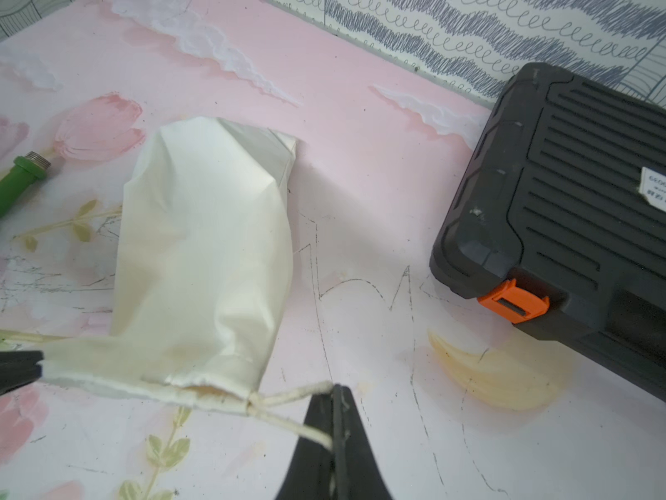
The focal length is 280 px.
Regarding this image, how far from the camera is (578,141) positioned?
0.913ft

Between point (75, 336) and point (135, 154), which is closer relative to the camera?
point (75, 336)

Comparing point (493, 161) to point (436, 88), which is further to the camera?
point (436, 88)

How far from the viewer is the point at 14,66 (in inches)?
15.20

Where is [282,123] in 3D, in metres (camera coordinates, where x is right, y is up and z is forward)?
(-0.068, 0.157, 0.370)

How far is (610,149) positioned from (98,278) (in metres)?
0.523

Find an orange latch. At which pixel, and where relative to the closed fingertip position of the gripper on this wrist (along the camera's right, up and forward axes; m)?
(512, 301), offset (0.151, 0.009, 0.141)

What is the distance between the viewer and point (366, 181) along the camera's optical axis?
342 millimetres

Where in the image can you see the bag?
(200, 259)

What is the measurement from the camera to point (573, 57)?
0.335 meters

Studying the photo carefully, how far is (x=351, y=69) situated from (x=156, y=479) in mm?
495

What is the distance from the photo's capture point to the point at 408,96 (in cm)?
40.0

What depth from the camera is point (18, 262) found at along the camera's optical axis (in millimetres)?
282

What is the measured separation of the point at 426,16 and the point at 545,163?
267 millimetres

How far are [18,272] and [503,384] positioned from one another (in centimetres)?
48.8

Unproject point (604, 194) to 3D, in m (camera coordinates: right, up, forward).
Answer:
(0.244, 0.046, 0.254)

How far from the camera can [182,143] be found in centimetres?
25.8

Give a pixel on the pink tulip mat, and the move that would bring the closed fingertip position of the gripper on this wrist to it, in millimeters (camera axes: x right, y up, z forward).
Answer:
(364, 173), offset (40, 137, 250)

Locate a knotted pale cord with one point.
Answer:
(287,396)

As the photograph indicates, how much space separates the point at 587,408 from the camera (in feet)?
0.856
